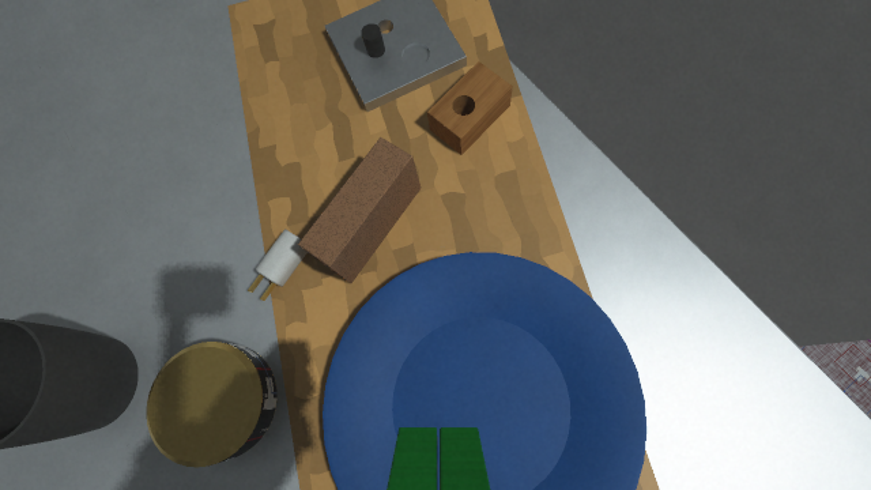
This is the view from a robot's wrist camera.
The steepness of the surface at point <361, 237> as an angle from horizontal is 89 deg.
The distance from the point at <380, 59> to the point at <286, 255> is 8 inches.
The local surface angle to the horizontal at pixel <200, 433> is 0 deg.
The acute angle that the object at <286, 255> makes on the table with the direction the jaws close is 57 deg.
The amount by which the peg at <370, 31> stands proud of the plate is 1 inch.
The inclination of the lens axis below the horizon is 74 deg.
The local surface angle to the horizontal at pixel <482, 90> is 0 deg.
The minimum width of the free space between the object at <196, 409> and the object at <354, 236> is 3 inches.
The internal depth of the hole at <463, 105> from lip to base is 1 inch.
